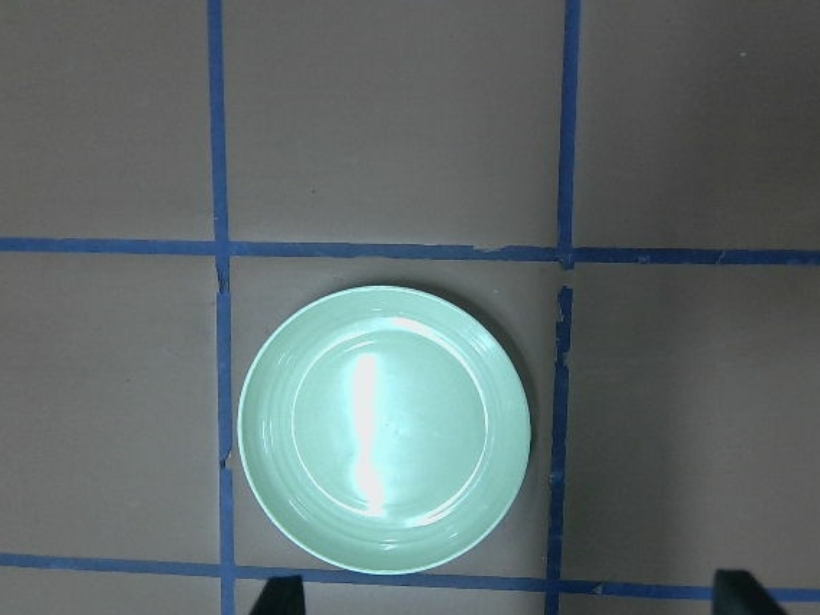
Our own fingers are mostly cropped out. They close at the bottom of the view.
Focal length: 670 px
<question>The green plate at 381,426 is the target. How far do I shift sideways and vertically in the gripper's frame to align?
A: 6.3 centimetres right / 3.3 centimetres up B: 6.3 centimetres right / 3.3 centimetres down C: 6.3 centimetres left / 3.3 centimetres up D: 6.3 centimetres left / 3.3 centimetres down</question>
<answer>D</answer>
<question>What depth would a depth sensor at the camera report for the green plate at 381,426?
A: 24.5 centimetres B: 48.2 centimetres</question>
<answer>B</answer>
